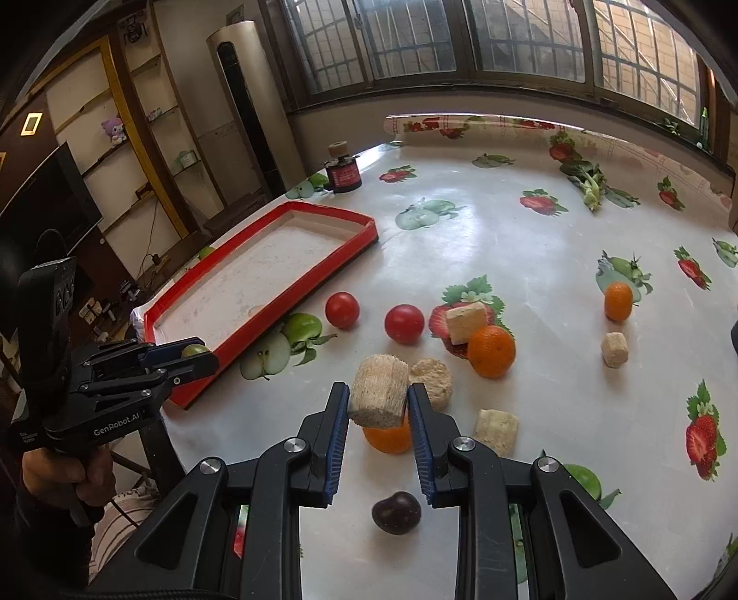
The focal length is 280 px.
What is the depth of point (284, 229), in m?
0.42
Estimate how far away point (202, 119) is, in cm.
144.3
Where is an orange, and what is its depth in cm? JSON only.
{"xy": [490, 351], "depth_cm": 18.1}
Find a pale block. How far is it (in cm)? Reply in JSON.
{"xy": [462, 319], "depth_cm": 20.7}
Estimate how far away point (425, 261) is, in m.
0.30
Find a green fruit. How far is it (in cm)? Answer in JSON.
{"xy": [300, 326], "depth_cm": 27.5}
